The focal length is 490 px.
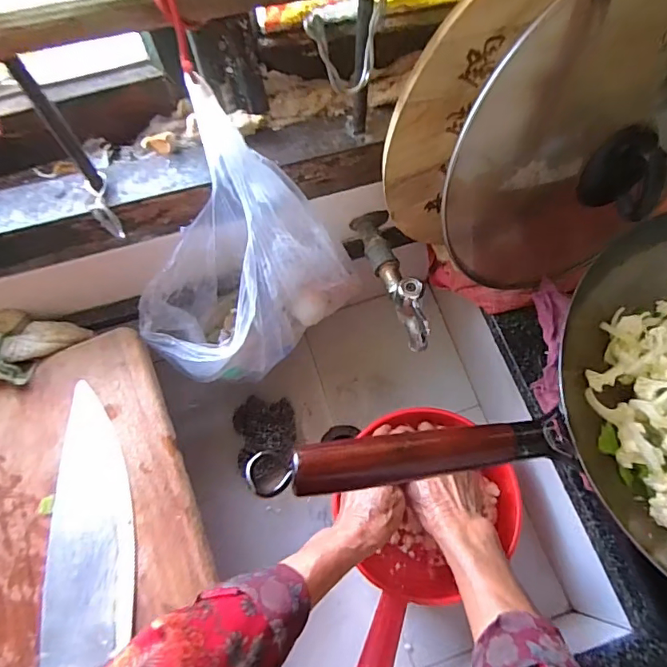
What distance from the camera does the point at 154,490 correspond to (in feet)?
1.475

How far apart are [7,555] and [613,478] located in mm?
524

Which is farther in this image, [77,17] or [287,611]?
[287,611]

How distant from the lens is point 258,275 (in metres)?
0.456

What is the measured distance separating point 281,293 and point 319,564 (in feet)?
0.850

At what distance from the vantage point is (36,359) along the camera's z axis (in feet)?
1.667

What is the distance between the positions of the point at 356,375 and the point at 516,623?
390 mm

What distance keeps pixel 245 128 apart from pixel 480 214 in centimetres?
25.3

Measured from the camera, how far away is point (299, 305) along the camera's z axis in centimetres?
55.8

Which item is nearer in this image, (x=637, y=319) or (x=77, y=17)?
(x=77, y=17)

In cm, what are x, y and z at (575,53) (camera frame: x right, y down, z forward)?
(19.3, -22.1, 37.9)

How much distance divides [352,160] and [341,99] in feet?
0.196

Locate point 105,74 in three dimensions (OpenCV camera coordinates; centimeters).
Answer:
(-18.8, -21.6, 42.3)

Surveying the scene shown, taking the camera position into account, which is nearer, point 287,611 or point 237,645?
point 237,645

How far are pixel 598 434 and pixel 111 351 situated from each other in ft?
1.518

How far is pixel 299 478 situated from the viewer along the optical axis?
0.301 meters

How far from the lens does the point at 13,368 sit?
487mm

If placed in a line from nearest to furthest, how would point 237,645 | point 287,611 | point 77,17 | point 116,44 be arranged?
point 77,17 < point 237,645 < point 287,611 < point 116,44

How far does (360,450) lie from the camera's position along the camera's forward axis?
1.022 ft

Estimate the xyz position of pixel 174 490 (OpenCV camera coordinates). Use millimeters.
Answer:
(-140, 140, 448)

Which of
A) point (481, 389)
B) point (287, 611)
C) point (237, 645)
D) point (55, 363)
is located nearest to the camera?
point (237, 645)

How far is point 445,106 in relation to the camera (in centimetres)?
37.6

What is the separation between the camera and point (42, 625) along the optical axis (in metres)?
0.411
